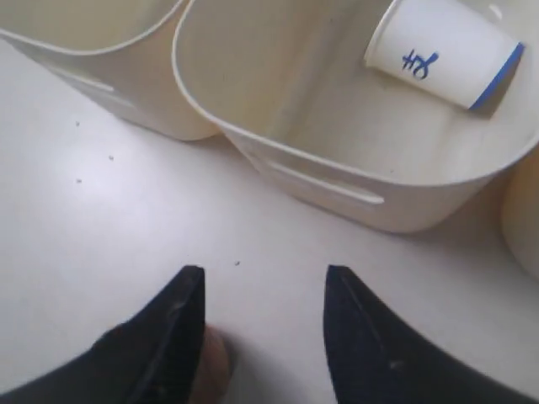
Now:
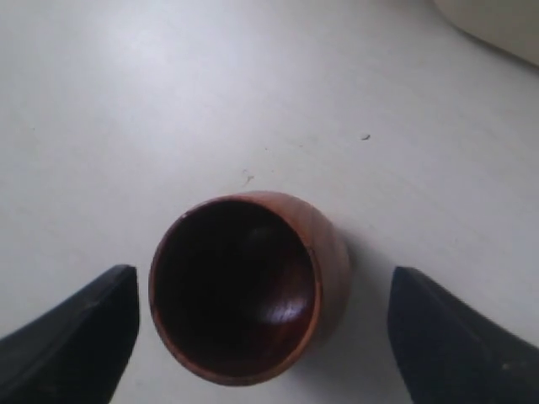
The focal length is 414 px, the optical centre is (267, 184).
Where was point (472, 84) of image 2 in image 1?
[296, 226]
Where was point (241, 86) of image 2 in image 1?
[149, 240]
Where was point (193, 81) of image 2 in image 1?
[114, 240]
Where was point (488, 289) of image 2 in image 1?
[323, 366]
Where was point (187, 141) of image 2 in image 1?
[111, 286]
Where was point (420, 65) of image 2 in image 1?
[264, 216]
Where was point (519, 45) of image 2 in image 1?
[314, 202]
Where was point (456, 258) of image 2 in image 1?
[301, 347]
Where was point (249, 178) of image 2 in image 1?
hidden
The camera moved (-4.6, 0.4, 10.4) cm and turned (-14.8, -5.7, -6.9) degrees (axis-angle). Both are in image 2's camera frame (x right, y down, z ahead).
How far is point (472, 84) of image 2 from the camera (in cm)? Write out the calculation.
Match in image 1: (296, 226)
Lens distortion: small
Without the rotation = (296, 226) rotated by (14.8, 5.7, 6.9) degrees = (339, 124)
Disparity in x = 339 − 472 = -133 px
Pixels from centre = 339 − 267 = 72 px
Depth = (focal length × move right − pixels from centre × move ahead) / disparity = (414 × (-4.6) − 72 × 10.4) / (-133) = (-1904.4 − 748.8) / (-133) = -2653.2 / (-133) = 19.9 cm
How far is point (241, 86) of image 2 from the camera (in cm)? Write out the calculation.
Match in image 1: (149, 240)
Lens distortion: small
Without the rotation = (149, 240) rotated by (14.8, 5.7, 6.9) degrees = (193, 121)
Disparity in x = 193 − 241 = -48 px
Pixels from centre = 193 − 267 = -74 px
Depth = (focal length × move right − pixels from centre × move ahead) / disparity = (414 × (-4.6) − (-74) × 10.4) / (-48) = (-1904.4 − (-769.6)) / (-48) = -1134.8 / (-48) = 23.6 cm
